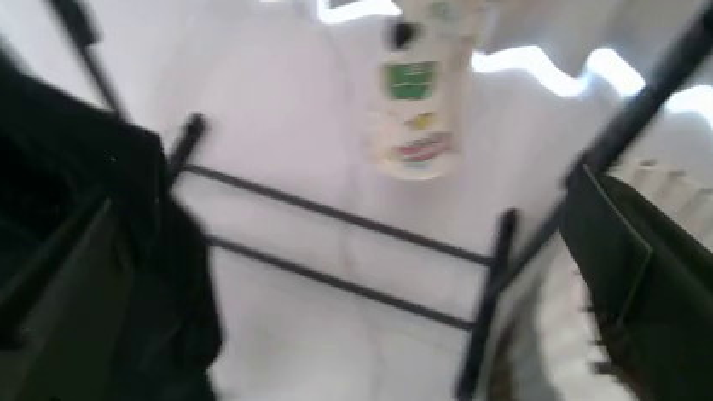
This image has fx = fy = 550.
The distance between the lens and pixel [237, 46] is 135.5 cm.
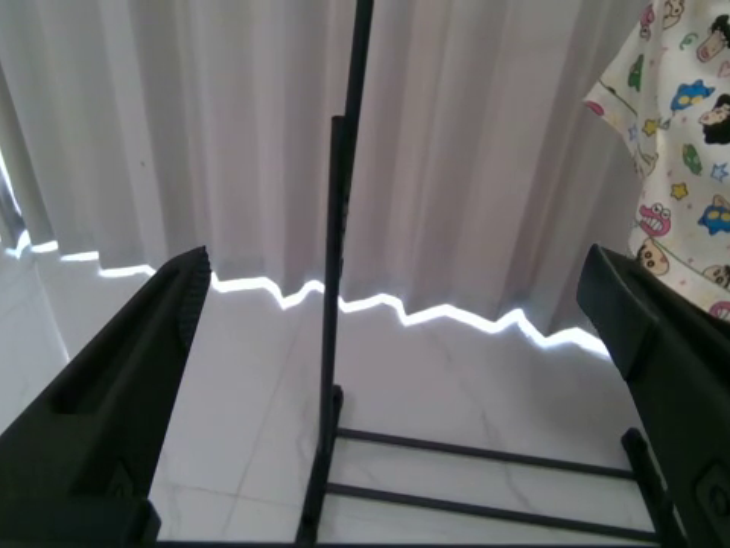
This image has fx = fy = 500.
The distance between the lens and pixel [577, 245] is 142.2 cm.
